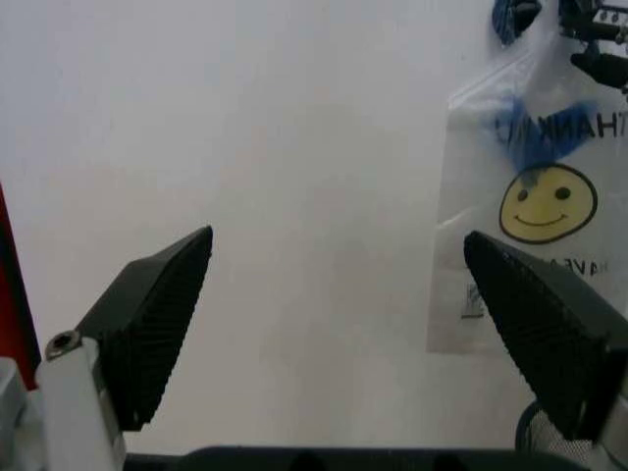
- please estimate depth for the bag at (530,226)
- 44.6 cm
- depth of point (307,249)
- 46.4 cm
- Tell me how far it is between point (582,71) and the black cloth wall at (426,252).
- I don't see the black cloth wall anywhere in the frame.
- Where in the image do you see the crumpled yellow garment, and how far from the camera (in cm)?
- I can't find the crumpled yellow garment in this picture.
- Along the viewing direction, how far away is point (50,36)?
- 41.1 cm
